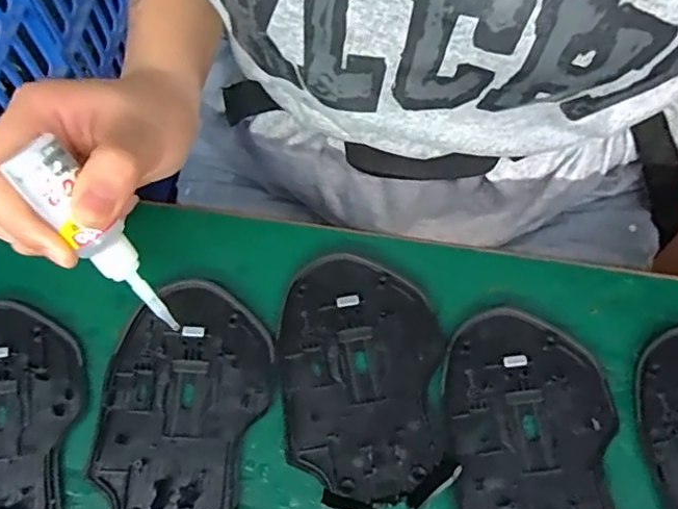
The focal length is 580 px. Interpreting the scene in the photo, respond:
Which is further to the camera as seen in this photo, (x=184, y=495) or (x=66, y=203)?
(x=184, y=495)

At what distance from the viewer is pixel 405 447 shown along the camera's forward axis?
0.818 feet

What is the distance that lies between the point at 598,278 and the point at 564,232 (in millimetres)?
146

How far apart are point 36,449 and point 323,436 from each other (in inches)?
4.99

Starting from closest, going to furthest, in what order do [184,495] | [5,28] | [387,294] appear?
[184,495] → [387,294] → [5,28]

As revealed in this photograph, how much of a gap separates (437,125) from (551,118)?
2.35 inches

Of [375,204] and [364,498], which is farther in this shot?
[375,204]

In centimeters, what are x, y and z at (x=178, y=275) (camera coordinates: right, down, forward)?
(-7.9, 1.0, 27.9)

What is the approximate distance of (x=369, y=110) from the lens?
10.38 inches

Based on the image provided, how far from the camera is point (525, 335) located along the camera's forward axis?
273 mm

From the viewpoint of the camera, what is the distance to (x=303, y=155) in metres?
0.371

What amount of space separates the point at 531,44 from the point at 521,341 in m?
0.127

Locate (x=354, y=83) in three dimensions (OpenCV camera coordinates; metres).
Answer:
(0.006, -0.071, 0.250)

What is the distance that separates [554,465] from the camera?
251 mm

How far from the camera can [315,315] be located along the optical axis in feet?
0.891

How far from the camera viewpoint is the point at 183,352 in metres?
0.262

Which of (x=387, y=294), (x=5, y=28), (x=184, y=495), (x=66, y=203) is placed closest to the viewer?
(x=66, y=203)

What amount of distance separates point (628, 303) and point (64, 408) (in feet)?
0.868

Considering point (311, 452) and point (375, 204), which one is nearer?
point (311, 452)

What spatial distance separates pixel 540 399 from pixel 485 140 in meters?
0.126

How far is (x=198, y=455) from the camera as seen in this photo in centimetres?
24.7

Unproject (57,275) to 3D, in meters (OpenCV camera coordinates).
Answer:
(-0.138, 0.010, 0.276)

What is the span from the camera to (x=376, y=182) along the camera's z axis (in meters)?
0.364
